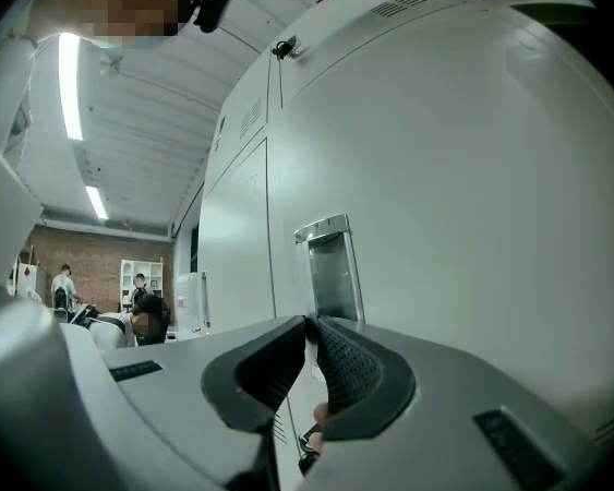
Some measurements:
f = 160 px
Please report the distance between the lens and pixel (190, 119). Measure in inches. Pixel (190, 119) sits about 50.1in away.
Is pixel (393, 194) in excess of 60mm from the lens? yes
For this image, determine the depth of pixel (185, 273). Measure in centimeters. 300.9cm, roughly.
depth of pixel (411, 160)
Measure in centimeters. Roughly 7.6cm from the viewpoint.
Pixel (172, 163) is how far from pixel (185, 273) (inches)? Around 87.4in.
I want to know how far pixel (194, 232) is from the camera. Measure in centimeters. It's about 322.3cm away.
